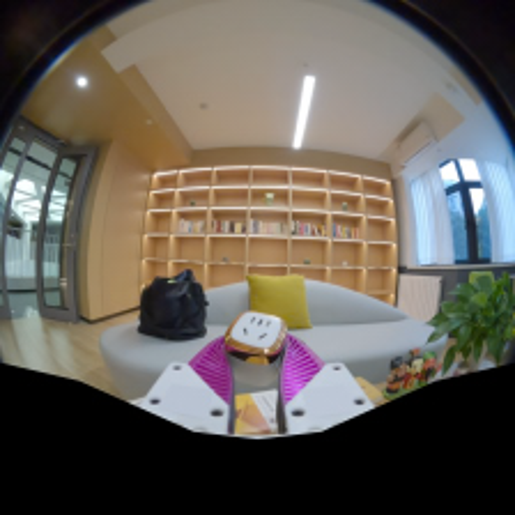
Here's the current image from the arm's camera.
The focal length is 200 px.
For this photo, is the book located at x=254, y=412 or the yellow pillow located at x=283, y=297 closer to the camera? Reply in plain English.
When the book located at x=254, y=412 and the yellow pillow located at x=283, y=297 are compared by distance to the camera, the closer is the book.
